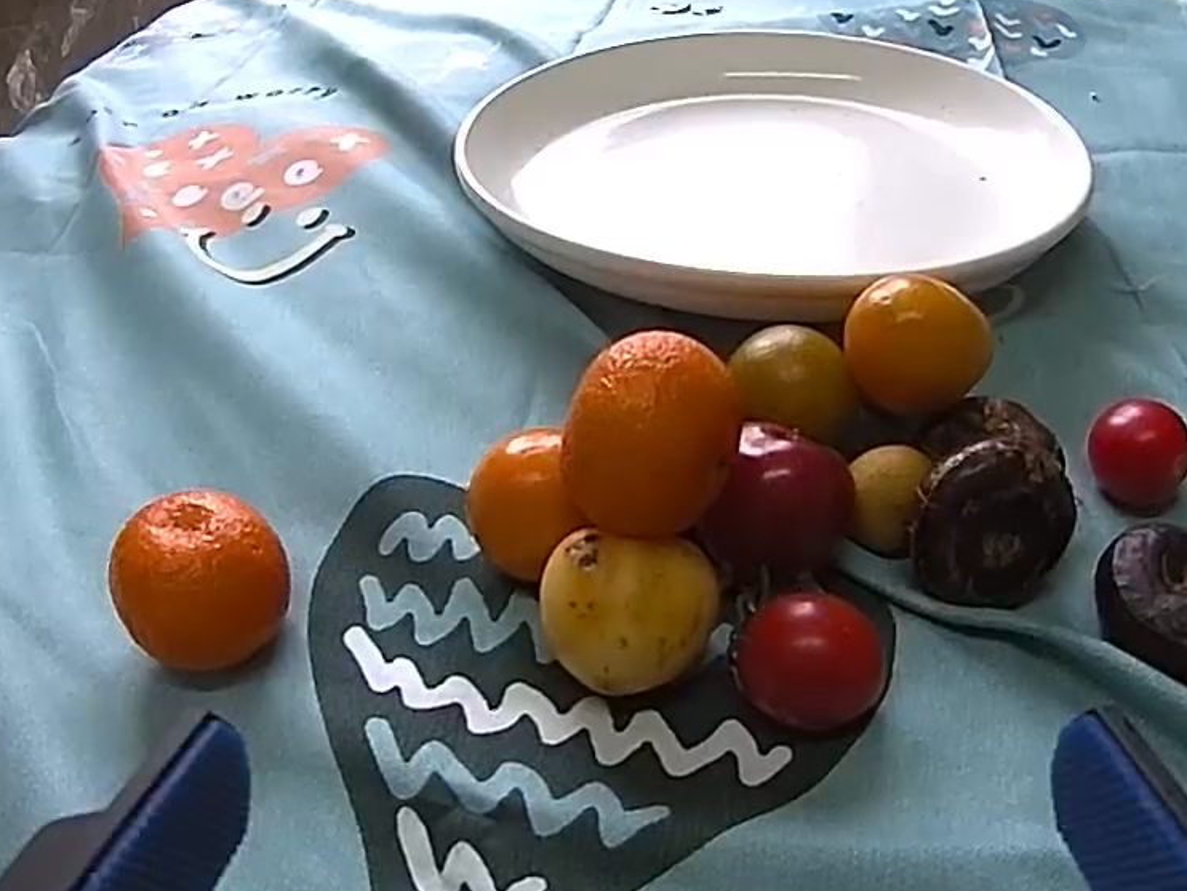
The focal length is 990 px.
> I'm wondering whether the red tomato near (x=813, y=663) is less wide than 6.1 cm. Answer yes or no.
yes
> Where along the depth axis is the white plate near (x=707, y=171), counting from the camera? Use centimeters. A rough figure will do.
41
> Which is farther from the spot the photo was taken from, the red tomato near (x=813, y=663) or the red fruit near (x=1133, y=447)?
red fruit
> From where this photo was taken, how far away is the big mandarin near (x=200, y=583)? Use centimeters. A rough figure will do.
21
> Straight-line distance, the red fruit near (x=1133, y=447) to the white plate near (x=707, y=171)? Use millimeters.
224
